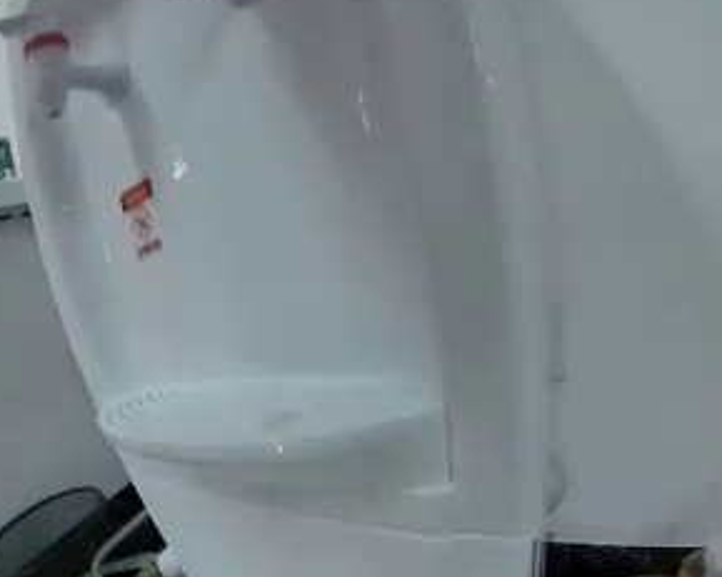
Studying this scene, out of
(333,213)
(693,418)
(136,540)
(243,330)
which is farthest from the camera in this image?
(136,540)

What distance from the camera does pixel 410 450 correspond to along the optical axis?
0.12 meters

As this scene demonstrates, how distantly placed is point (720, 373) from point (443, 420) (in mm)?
375

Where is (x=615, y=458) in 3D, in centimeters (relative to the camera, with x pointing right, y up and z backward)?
(29.4, -17.8, -34.6)

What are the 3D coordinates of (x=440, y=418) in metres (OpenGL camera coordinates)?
(0.028, -0.044, -0.122)

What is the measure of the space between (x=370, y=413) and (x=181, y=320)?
138 millimetres

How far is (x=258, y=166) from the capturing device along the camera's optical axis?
0.560ft

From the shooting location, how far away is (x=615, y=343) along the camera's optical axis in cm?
33.9

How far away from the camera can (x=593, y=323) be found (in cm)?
34.9

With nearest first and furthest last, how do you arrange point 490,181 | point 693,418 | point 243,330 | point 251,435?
point 490,181 → point 251,435 → point 243,330 → point 693,418

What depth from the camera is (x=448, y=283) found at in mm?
118

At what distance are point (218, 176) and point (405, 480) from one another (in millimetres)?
161

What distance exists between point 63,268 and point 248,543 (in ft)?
0.75

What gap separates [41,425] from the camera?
51.4 centimetres

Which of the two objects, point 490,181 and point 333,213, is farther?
point 333,213

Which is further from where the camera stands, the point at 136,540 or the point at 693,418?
the point at 136,540

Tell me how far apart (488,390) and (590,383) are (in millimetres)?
321

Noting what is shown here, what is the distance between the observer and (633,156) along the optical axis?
0.31m

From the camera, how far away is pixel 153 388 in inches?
8.77

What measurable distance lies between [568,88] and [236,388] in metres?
0.38

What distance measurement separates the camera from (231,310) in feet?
0.63

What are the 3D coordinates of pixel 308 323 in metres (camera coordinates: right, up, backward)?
(-0.023, -0.015, -0.168)

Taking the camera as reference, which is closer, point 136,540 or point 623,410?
point 623,410
